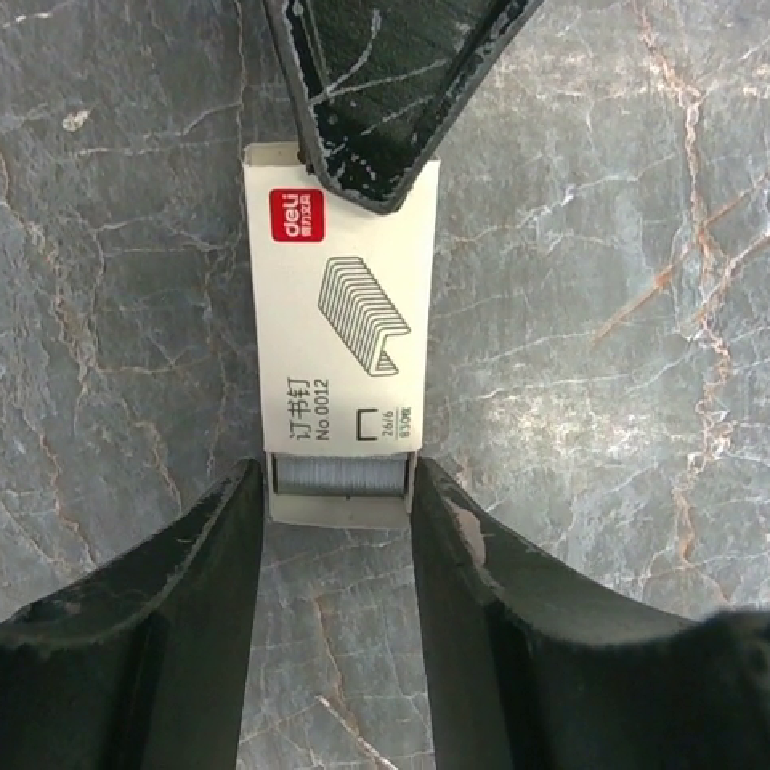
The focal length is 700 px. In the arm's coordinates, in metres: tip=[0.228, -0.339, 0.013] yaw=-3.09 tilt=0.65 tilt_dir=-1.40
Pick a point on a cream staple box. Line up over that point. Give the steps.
Cream staple box: at (339, 257)
Spot straight below the gripper: (333, 473)
Offset right in the image ≈ 0.004 m
Offset up in the image ≈ 0.047 m
Image right, in the arm's axes = (cos(yaw), sin(yaw)) = (cos(-3.09), sin(-3.09)) = (-0.999, -0.052)
Image up, in the arm's axes = (-sin(yaw), cos(yaw)) = (0.052, -0.999)
Move = offset right × image right + offset up × image up = 0.004 × (-0.999, -0.052) + 0.047 × (0.052, -0.999) = (-0.002, -0.047) m
Goal = tip + move = (0.228, -0.339) + (-0.002, -0.047) = (0.226, -0.386) m
Length of the move = √((-0.002)² + (-0.047)²) = 0.047 m
Lined up already (within 0.02 m)? 0.047 ≥ 0.02, so no
